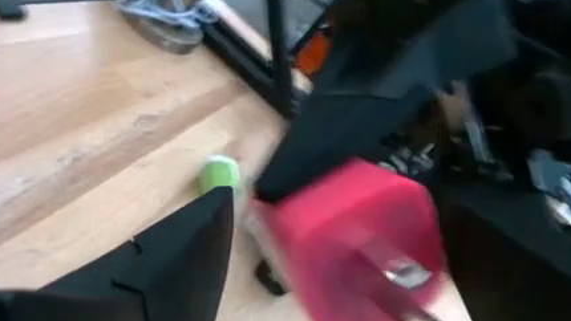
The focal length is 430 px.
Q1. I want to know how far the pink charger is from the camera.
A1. ~9.3 cm

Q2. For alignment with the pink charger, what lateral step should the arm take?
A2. right 0.3 cm

